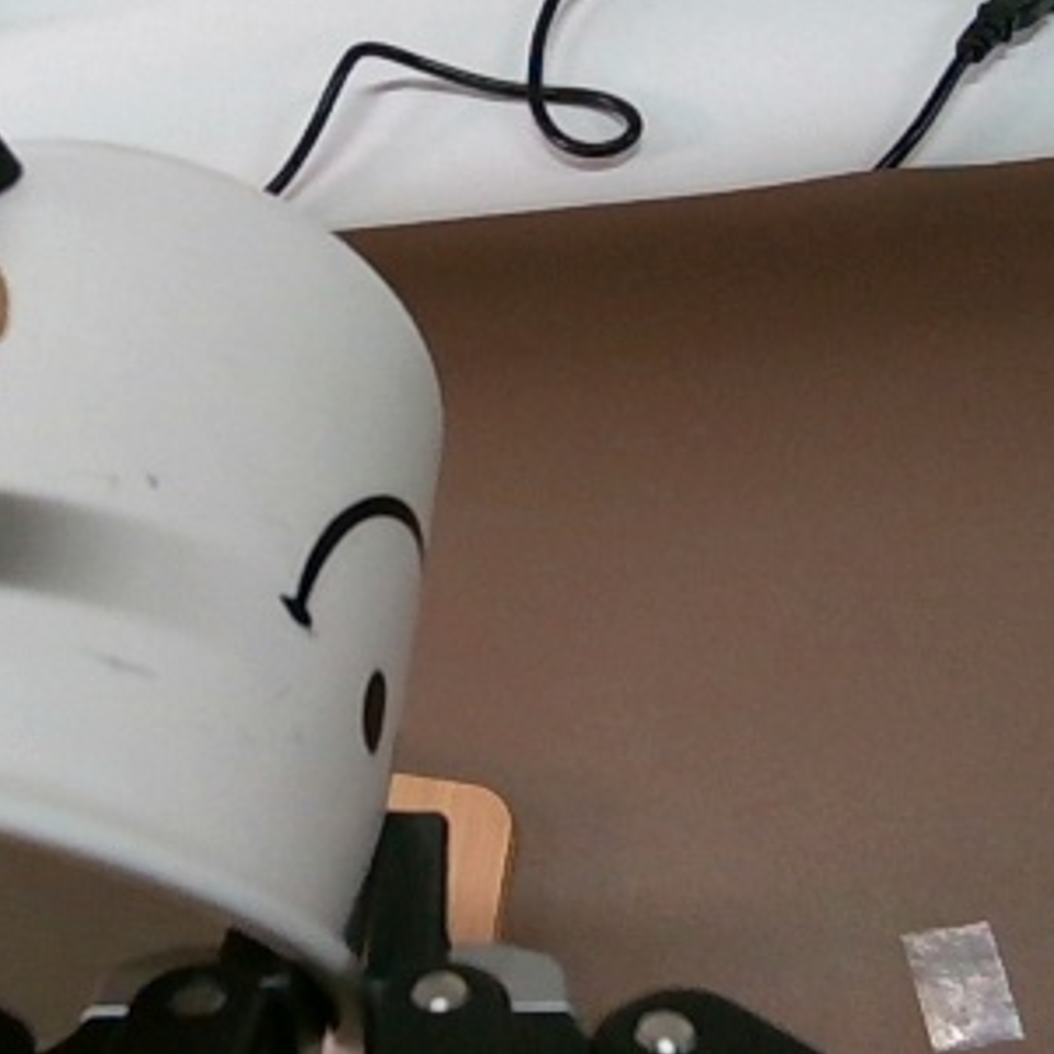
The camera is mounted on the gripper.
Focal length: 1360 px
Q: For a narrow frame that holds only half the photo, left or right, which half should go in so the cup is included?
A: left
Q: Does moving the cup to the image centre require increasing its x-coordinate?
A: yes
